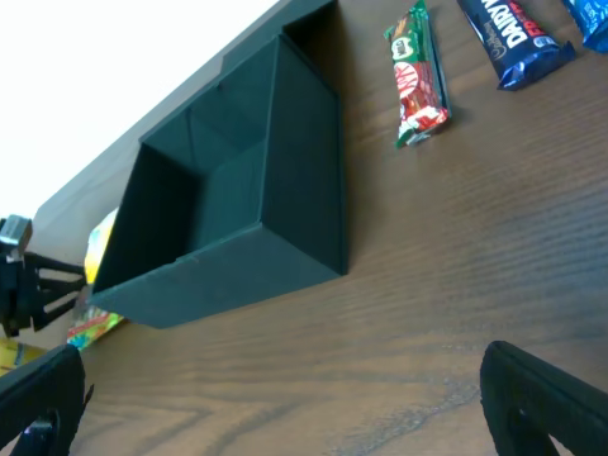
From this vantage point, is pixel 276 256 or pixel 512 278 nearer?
pixel 512 278

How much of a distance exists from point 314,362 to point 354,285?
0.054 metres

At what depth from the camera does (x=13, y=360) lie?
0.421 meters

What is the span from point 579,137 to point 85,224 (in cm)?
68.5

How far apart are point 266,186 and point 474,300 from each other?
0.407 feet

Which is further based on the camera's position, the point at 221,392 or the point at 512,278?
the point at 221,392

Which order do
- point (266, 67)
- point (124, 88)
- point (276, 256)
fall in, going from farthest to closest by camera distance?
point (124, 88) > point (266, 67) > point (276, 256)

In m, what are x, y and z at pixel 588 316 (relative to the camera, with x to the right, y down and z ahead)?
(0.119, 0.037, 0.180)

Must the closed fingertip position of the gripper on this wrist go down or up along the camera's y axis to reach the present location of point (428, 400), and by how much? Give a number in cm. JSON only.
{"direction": "down", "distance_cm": 5.0}

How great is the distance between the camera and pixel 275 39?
0.318 metres

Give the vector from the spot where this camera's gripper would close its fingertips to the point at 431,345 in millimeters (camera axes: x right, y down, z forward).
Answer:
(72, 26, 121)

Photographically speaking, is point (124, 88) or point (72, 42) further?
point (124, 88)

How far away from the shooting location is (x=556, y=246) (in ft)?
0.656

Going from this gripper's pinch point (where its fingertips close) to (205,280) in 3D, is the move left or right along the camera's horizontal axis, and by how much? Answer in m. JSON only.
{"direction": "left", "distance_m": 0.061}

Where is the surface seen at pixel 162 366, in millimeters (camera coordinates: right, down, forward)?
(-124, 122, 353)

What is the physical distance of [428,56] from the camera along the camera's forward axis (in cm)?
29.3

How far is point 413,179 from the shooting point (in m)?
0.272

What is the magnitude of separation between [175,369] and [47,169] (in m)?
0.766

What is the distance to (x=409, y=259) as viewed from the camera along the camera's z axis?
0.247 metres

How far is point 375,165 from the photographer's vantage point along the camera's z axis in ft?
0.986

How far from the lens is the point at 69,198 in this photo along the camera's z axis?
82.1 cm

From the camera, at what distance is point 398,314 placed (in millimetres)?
235

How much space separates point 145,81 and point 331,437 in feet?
2.169

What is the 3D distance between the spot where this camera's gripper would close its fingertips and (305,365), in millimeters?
172

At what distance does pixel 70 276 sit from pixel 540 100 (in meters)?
0.523

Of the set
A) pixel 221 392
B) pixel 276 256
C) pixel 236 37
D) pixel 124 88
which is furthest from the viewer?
pixel 124 88

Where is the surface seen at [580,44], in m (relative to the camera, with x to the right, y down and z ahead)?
(0.156, -0.103, 0.240)
